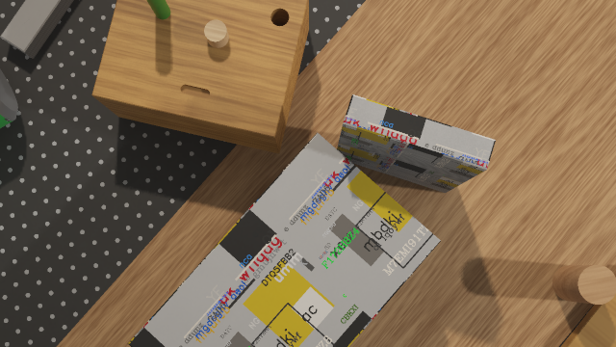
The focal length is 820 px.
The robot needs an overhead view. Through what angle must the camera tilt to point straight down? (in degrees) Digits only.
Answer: 7
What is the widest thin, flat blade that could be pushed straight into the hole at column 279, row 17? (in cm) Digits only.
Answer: 1.1
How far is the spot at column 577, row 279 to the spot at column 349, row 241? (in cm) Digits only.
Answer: 13.9
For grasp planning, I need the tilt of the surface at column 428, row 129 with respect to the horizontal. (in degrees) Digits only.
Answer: 0
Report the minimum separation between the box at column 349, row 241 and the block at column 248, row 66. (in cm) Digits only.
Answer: 1.7
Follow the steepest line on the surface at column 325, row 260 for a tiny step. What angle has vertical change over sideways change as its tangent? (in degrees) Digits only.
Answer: 0
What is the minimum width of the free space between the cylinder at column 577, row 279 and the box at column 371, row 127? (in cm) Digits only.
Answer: 8.6
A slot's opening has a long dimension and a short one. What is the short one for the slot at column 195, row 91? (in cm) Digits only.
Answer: 0.5
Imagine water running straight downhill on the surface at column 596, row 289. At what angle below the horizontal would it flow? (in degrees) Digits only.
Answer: 0
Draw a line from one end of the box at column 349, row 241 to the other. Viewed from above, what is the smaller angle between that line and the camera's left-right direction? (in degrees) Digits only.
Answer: 48
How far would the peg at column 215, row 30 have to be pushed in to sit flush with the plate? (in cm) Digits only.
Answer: 1.3
